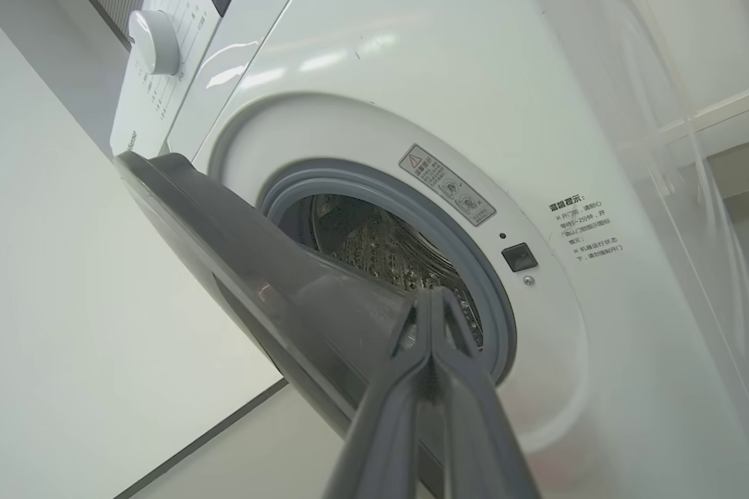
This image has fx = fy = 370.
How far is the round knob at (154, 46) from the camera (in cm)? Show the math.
Physical size ≈ 5.0 cm
Edge pixels: (147, 10), (160, 74)
Apparent size = sqrt((160 - 147)^2 + (74 - 10)^2) = 65 px
Distance from the camera = focal length * physical size / apparent size = 370 * 5.0 / 65 = 28.5 cm
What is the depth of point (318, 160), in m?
0.310
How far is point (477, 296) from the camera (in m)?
0.303
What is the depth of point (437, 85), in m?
0.201
